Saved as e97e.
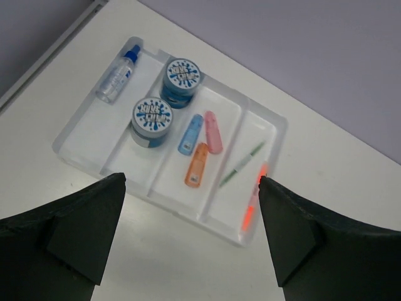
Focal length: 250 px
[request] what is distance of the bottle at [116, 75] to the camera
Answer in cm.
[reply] 43.1
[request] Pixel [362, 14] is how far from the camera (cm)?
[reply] 37.7
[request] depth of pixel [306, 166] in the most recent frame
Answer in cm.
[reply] 53.5
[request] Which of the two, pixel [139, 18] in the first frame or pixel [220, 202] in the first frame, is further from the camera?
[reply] pixel [139, 18] in the first frame
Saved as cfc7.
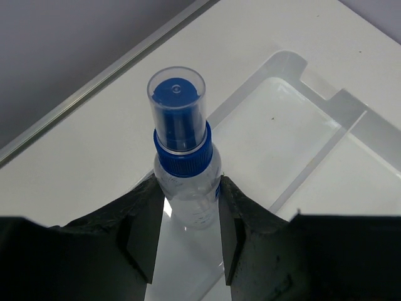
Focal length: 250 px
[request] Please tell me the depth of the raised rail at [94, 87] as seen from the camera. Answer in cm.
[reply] 23.9
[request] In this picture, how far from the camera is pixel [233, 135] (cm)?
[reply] 20.6
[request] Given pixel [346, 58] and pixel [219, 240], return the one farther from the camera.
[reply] pixel [346, 58]
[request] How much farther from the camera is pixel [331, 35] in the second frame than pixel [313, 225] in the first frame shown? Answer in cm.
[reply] 16.2
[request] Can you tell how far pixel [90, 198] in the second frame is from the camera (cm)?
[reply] 19.4
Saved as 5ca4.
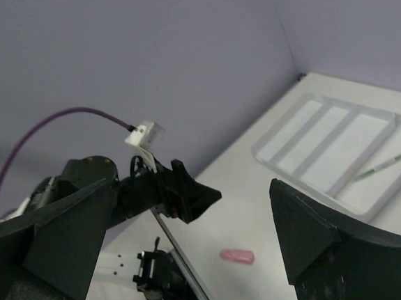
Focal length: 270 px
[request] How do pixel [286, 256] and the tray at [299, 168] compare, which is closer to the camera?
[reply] pixel [286, 256]
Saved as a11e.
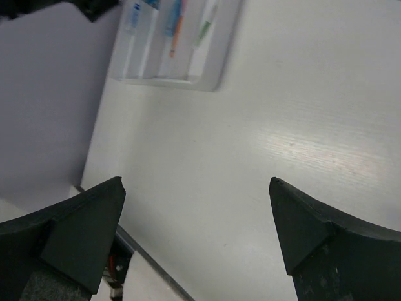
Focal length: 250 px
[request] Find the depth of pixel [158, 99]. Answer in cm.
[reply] 54.0
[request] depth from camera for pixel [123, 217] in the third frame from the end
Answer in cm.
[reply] 8.1
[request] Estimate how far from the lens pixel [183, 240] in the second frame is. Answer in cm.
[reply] 18.2
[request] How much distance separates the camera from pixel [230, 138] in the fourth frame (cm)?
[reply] 39.0
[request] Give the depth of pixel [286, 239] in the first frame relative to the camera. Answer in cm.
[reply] 9.9
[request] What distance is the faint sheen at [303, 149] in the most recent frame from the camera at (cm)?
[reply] 30.7
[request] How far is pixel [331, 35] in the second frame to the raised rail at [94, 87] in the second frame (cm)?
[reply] 23.7
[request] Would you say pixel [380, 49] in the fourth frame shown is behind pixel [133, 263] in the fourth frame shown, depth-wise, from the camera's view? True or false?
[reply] False.
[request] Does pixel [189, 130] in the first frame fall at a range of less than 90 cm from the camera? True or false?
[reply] True.
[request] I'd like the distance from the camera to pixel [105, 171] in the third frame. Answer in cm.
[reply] 34.1
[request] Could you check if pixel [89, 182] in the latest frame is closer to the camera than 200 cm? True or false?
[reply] True.
